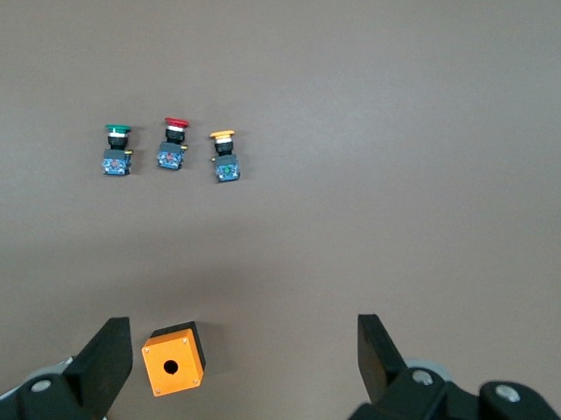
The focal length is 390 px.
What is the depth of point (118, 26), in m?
0.616
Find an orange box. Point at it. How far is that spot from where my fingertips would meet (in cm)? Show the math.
Where the fingertips would meet: pixel (244, 322), depth ~ 16.4 cm
Orange box: pixel (172, 357), depth ~ 57.6 cm
Ahead = object depth - fingertip depth = 57.6 - 16.4 = 41.2 cm
Right of the fingertips ~ -13.6 cm
Down from the fingertips ~ 20.4 cm
Total distance = sqrt(ahead**2 + right**2 + down**2) = sqrt(41.2**2 + (-13.6)**2 + 20.4**2) = 47.9 cm
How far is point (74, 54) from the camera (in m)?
0.617
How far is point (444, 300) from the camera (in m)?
0.640
